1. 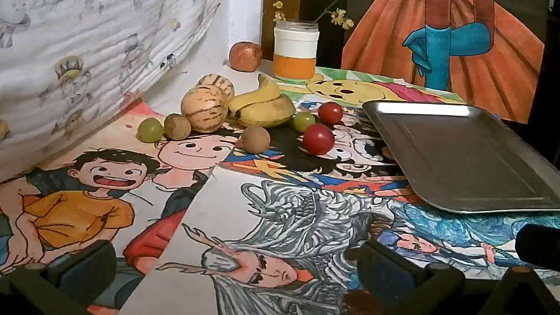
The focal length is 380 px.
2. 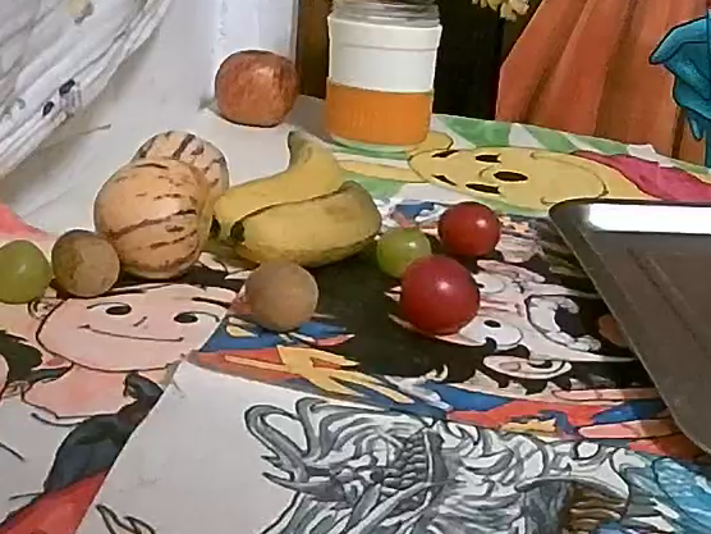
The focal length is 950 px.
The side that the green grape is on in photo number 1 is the left.
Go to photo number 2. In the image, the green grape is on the left.
